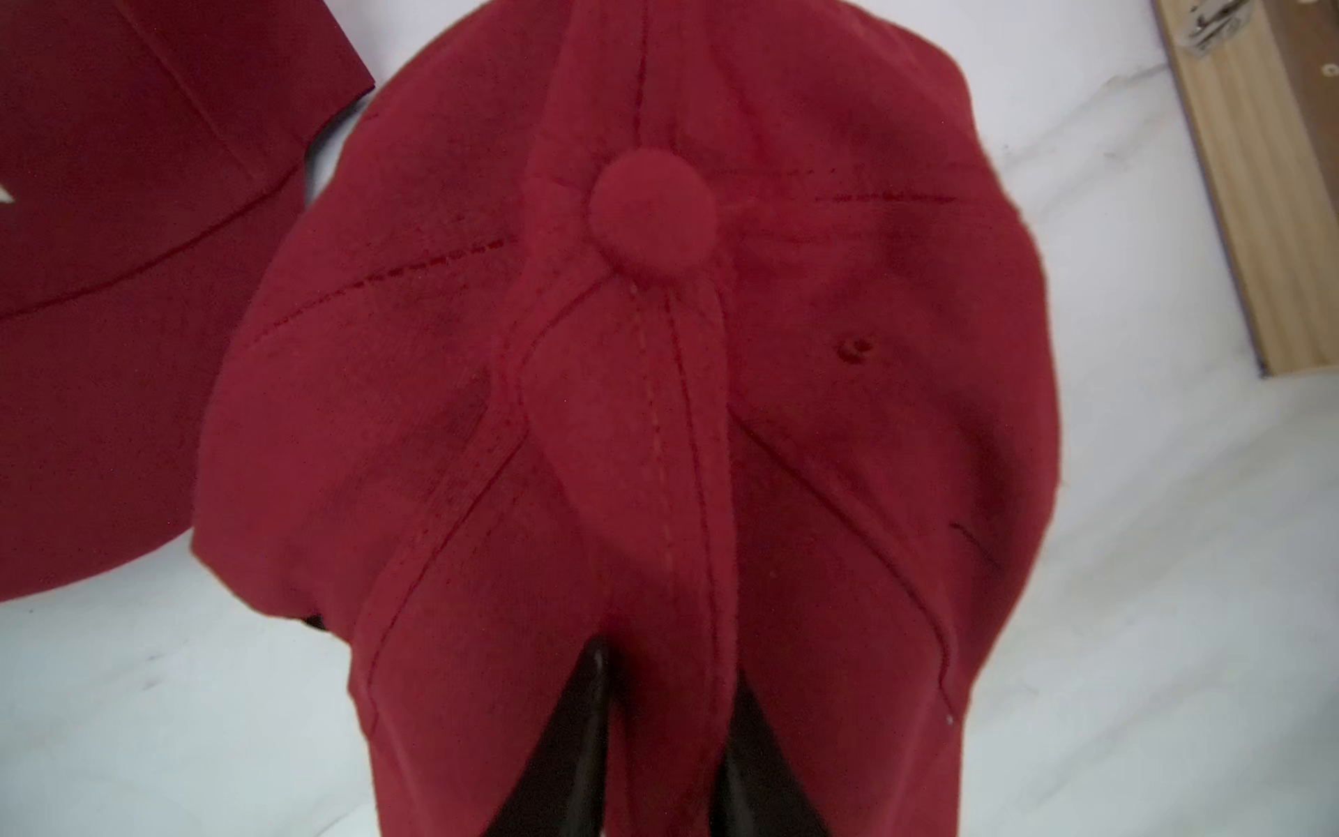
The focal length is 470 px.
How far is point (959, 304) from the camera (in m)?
0.086
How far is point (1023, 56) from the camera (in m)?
0.180
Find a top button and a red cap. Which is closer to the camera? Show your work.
Top button: pixel (653, 201), depth ≈ 7.3 cm
Red cap: pixel (169, 102), depth ≈ 13.8 cm
Depths: 7.3 < 13.8
Answer: top button
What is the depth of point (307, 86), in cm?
16.9
